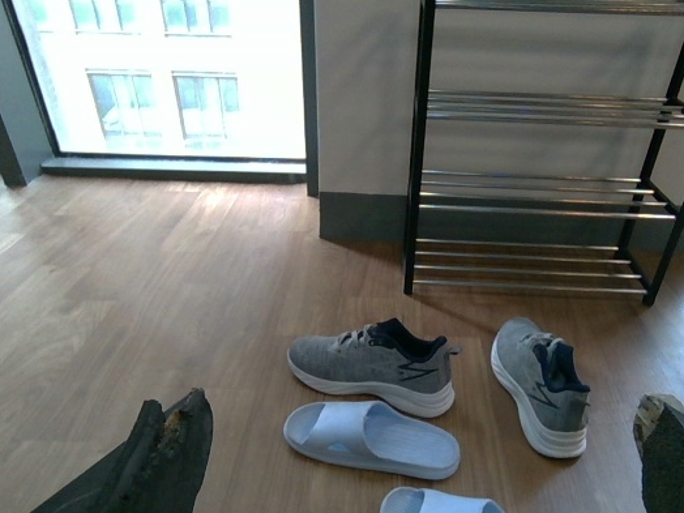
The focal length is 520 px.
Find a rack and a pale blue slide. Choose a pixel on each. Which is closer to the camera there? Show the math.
Rack: at (582, 268), depth ≈ 117.3 cm
Pale blue slide: at (364, 435), depth ≈ 69.1 cm
Depths: 69.1 < 117.3
Closer to the camera: pale blue slide
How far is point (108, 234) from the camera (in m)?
1.277
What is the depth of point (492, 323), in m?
0.976
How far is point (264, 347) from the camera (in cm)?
90.5
